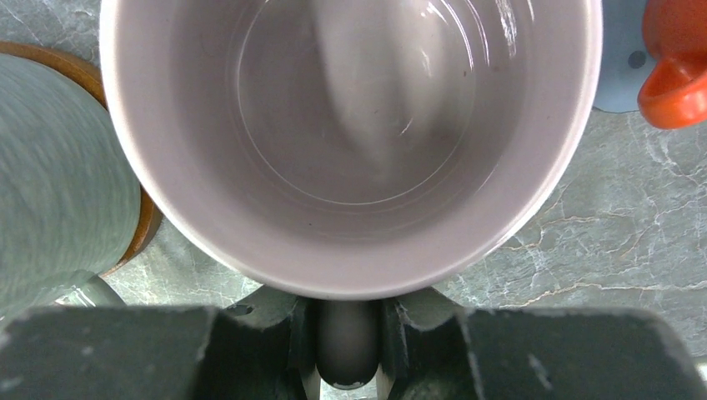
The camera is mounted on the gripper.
### Is the gap between the fingertips and the orange-rimmed cup @ 674,91 smaller than 20cm? Return a boolean.
true

